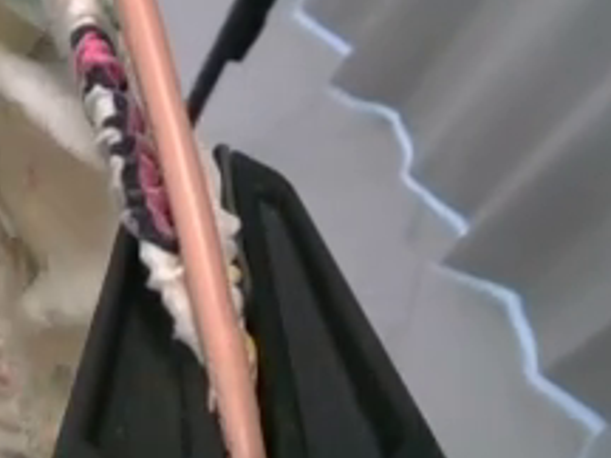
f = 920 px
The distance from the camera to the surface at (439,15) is 1.65 metres.
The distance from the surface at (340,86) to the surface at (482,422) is 0.68 metres.
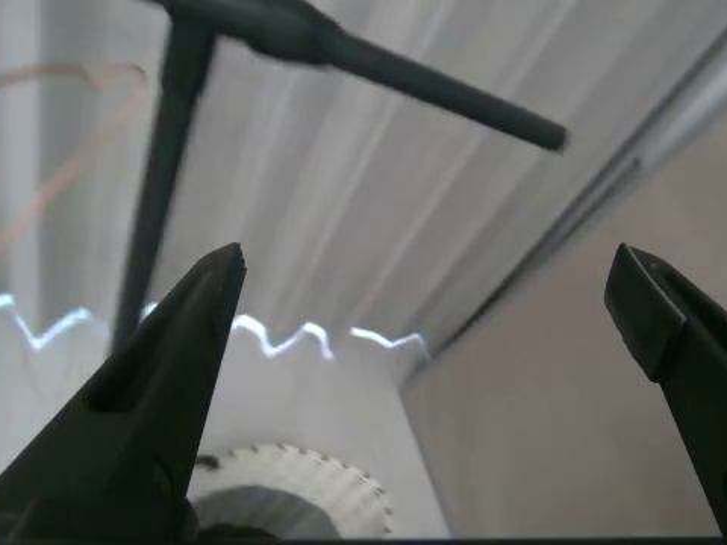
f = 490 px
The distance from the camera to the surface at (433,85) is 0.31 metres.
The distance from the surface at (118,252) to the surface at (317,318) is 0.58 metres.
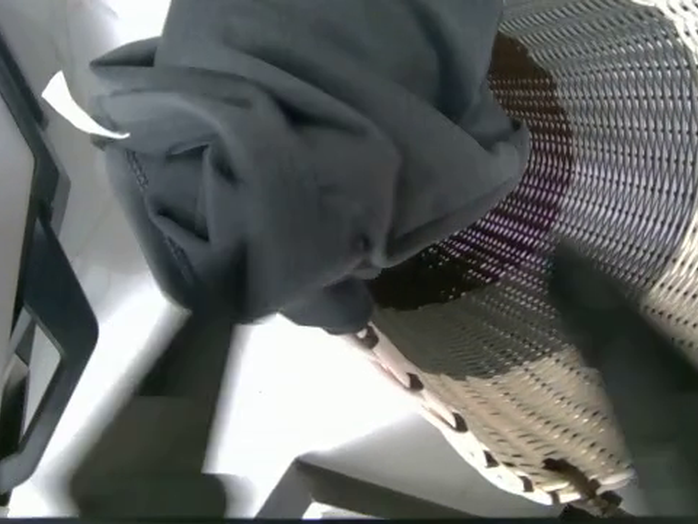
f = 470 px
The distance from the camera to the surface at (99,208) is 0.52 metres.
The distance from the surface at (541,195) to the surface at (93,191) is 0.53 metres.
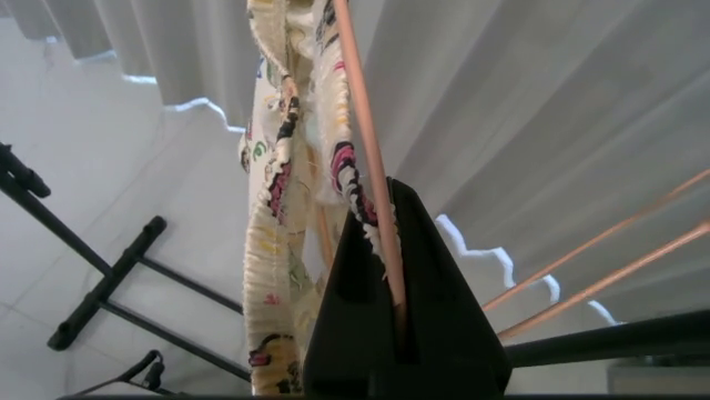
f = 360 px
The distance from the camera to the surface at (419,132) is 0.92 metres.
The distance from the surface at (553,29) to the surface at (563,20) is 0.02 metres.
